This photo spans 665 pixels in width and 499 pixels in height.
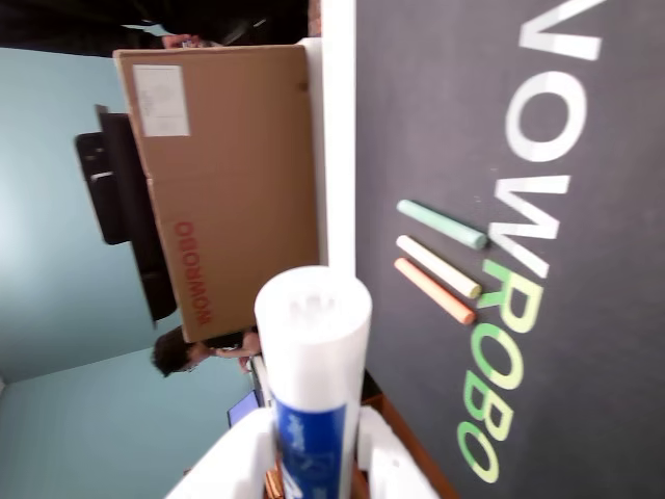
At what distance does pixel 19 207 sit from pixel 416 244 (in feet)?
9.51

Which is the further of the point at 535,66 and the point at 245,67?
the point at 245,67

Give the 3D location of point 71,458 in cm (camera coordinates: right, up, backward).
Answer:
(-173.7, -136.9, -238.9)

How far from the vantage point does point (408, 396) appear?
1.092 feet

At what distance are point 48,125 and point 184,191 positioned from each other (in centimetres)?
235.7

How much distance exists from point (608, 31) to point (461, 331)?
176mm

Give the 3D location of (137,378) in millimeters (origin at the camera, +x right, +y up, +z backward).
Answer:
(-1544, -995, -2900)

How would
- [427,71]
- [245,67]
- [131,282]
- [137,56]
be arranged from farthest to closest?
[131,282], [245,67], [137,56], [427,71]

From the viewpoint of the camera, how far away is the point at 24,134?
212.8 cm

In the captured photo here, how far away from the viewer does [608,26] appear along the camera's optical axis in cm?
13.1

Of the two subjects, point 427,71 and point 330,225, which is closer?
point 427,71

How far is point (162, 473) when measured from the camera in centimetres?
231.2

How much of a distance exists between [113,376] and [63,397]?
0.36 meters

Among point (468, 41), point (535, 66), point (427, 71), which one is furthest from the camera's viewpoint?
point (427, 71)

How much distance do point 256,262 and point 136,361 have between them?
10.002ft

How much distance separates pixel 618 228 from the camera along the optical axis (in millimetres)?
142

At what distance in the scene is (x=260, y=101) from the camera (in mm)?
471

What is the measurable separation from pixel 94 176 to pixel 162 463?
2539 mm

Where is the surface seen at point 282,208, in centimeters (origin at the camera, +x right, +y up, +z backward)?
(-7.2, 6.9, -53.5)

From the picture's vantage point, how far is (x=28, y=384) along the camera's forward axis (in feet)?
9.44

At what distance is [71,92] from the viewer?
6.952ft

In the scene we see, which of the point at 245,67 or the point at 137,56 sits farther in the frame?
the point at 245,67

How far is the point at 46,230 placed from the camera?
2.41m
